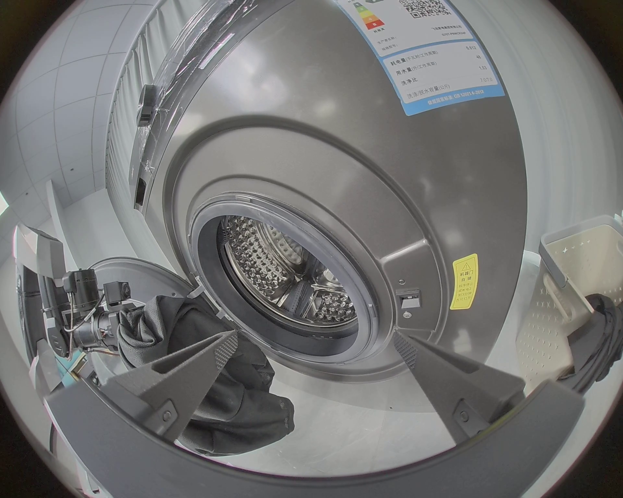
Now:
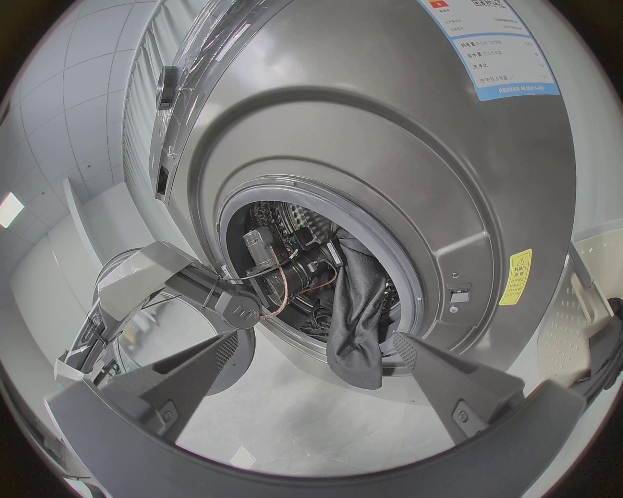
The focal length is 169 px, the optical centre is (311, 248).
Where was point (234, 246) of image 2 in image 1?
[207, 257]
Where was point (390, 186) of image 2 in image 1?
[332, 201]
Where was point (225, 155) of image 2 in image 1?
[195, 172]
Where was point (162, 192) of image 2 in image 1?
[140, 202]
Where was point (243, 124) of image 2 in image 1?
[209, 145]
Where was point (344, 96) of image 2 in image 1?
[288, 123]
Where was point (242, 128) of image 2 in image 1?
[209, 149]
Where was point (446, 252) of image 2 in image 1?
[390, 260]
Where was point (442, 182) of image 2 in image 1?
[376, 195]
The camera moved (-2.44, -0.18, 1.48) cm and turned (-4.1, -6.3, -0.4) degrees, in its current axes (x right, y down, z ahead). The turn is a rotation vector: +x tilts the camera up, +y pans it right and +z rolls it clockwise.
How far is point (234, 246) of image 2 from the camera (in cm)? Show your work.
Match in image 1: (207, 257)
Lens distortion: too large to triangulate
Estimated depth: about 28.5 cm
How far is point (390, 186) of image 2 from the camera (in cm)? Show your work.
Match in image 1: (332, 201)
Lens distortion: too large to triangulate
Estimated depth: about 10.3 cm
